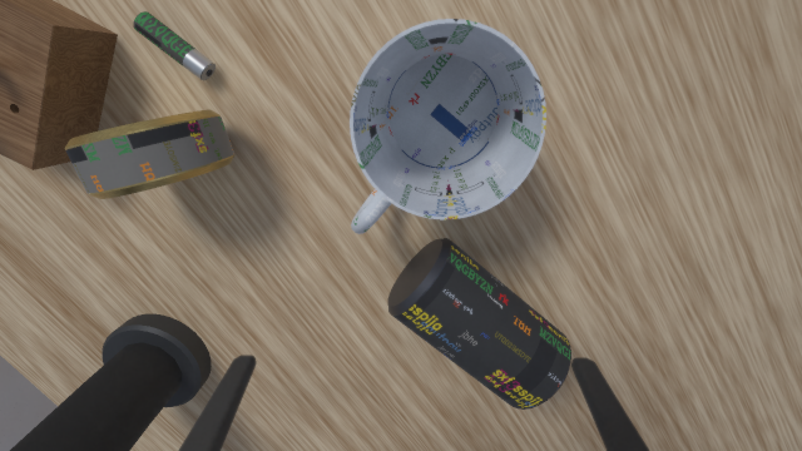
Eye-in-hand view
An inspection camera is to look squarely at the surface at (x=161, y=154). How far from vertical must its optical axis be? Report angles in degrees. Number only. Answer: 38
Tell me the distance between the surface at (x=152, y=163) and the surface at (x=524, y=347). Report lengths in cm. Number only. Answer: 24.6
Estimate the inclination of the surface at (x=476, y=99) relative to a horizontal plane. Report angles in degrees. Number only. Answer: 0
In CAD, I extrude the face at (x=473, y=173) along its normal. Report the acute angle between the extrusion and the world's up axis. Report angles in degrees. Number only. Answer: 85
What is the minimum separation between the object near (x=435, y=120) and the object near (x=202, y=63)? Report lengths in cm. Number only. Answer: 11.7
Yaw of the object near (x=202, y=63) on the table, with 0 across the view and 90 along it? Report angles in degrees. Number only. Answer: 38
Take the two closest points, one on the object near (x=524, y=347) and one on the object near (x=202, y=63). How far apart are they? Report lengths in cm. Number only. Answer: 19.0
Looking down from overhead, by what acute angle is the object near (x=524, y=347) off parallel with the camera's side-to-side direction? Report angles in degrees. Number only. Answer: 40
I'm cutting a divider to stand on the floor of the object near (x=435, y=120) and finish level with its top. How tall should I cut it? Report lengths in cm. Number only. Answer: 8.4
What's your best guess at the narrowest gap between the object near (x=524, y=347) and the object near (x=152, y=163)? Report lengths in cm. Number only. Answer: 14.0
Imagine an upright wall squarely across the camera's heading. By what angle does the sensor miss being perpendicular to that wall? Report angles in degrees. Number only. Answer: 21
